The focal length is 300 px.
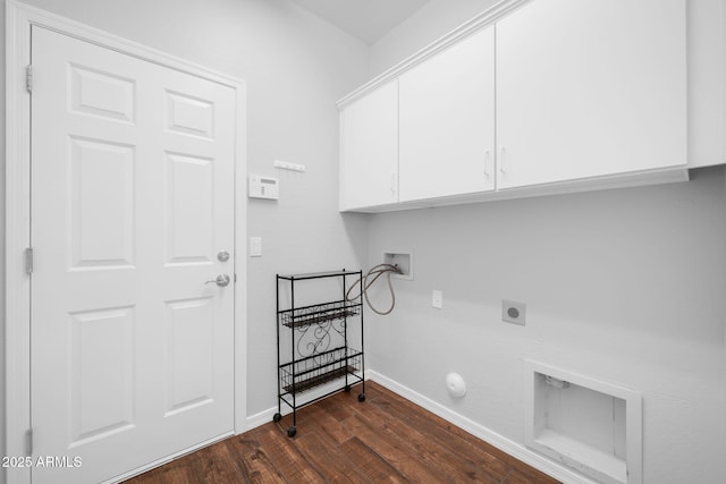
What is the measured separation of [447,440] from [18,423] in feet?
6.44

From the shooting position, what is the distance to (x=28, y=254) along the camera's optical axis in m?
1.21

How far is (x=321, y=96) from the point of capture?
214 centimetres

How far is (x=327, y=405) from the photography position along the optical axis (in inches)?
80.0

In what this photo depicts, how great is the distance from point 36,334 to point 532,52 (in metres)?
2.33

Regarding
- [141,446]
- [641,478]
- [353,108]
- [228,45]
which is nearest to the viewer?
[641,478]

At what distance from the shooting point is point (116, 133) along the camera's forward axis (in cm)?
138

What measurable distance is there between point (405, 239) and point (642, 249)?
1.25 m

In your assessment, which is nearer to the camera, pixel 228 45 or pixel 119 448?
pixel 119 448

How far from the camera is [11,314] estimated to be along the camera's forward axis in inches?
46.5

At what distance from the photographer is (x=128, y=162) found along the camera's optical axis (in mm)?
1414

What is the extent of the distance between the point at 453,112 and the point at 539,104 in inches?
15.9

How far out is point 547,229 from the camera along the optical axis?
4.78 ft

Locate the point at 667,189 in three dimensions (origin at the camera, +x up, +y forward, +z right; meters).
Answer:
(0.20, 1.13, 1.16)

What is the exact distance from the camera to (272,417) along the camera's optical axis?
1.89m

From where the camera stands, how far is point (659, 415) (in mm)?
1166

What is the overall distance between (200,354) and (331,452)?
34.8 inches

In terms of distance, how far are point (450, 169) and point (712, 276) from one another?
1030 mm

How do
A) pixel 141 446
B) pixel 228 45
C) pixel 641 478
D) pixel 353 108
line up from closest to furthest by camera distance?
pixel 641 478, pixel 141 446, pixel 228 45, pixel 353 108

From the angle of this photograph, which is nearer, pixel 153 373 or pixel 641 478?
pixel 641 478

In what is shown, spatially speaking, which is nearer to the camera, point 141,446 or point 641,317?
point 641,317

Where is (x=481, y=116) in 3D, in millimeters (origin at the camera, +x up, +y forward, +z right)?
(577, 1365, 544)

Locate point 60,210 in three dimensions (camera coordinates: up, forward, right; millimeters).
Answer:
(135, 1270, -1289)
